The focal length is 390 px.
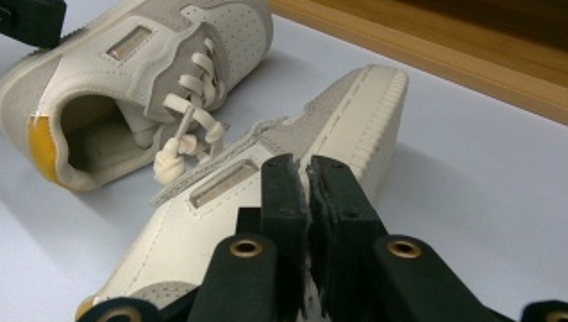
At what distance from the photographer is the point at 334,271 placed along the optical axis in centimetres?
7.1

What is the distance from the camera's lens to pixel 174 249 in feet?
0.31

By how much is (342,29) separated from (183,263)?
0.787 ft

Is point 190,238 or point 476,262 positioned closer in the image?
point 190,238

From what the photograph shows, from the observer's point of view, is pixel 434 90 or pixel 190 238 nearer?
pixel 190 238

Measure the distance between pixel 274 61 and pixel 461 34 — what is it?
0.14 metres

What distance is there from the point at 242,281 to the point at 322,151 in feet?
0.19

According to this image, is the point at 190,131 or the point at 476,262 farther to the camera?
the point at 190,131

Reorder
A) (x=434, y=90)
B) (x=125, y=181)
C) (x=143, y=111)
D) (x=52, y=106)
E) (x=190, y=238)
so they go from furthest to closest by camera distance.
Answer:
(x=434, y=90) → (x=125, y=181) → (x=143, y=111) → (x=52, y=106) → (x=190, y=238)

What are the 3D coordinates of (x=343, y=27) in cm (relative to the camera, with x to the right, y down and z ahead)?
(4.4, -9.8, 28.8)

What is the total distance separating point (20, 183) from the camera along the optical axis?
0.21 metres

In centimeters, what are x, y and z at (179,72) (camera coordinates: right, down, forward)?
(-5.3, -4.4, 19.3)

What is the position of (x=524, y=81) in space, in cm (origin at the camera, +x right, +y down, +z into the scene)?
(14.4, -4.8, 23.8)

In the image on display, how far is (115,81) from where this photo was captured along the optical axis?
0.18 m

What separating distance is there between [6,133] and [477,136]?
24.6cm

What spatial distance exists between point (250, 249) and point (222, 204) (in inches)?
1.49

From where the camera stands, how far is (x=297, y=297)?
7.0 cm

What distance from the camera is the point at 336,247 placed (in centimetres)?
7.0

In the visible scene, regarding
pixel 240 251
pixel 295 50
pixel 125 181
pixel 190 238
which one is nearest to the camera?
pixel 240 251

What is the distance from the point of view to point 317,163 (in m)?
0.09

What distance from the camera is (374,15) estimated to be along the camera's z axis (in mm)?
304

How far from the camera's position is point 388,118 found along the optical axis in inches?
4.83
